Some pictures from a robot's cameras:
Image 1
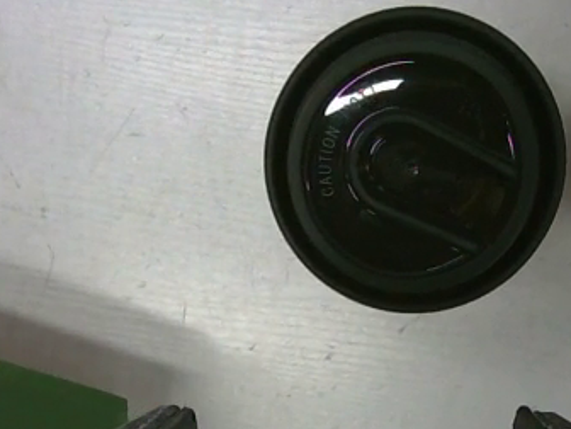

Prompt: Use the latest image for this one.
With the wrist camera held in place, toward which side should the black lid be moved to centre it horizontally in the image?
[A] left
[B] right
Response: A

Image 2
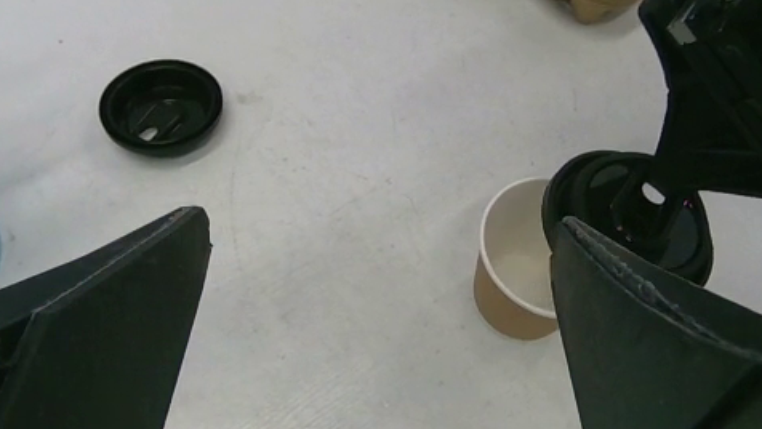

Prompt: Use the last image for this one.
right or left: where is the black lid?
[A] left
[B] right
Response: A

